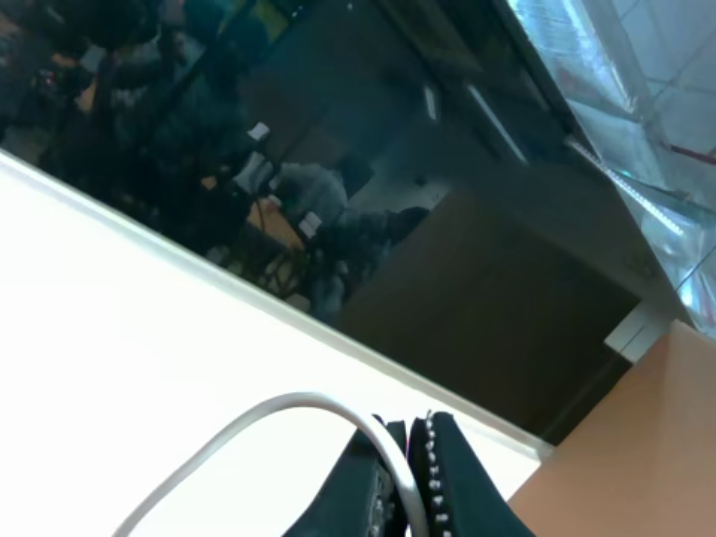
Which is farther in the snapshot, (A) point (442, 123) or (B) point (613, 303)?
(B) point (613, 303)

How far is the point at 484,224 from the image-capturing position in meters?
0.815

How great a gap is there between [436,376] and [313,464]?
27.4 cm

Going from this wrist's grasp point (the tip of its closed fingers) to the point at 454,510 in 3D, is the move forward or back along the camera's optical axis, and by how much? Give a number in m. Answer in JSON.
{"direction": "back", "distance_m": 0.036}

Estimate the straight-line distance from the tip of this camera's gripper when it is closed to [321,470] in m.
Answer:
0.678

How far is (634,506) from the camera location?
0.835m

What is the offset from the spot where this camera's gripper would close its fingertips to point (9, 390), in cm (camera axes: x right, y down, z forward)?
(-33.0, 7.9, 38.8)

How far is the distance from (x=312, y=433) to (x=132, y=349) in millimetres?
275

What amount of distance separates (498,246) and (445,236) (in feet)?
0.382

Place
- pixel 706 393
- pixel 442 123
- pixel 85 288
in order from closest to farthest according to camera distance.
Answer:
pixel 85 288 < pixel 442 123 < pixel 706 393

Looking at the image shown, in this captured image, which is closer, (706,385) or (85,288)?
(85,288)

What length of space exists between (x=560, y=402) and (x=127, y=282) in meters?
0.917

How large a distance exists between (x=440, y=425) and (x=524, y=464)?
3.326 feet

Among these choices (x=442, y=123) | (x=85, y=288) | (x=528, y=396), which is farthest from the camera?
(x=528, y=396)

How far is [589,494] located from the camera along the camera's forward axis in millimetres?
894

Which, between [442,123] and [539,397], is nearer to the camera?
[442,123]

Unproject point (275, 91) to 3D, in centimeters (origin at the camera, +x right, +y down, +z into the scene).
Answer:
(-10.2, -22.3, 62.5)

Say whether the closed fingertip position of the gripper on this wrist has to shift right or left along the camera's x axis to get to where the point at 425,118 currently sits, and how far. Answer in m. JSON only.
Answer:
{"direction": "right", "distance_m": 0.093}

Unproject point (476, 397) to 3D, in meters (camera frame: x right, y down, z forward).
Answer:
(0.233, 0.252, 0.926)

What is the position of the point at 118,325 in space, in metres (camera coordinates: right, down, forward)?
(-0.231, 0.056, 0.496)

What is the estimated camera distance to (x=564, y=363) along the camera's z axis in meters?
1.001

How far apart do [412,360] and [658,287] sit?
0.616 metres

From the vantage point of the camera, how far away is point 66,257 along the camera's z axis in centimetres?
45.0

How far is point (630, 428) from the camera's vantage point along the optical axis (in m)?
0.898

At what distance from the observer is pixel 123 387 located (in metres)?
0.527

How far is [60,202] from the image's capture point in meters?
0.434

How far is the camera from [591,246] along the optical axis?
928mm
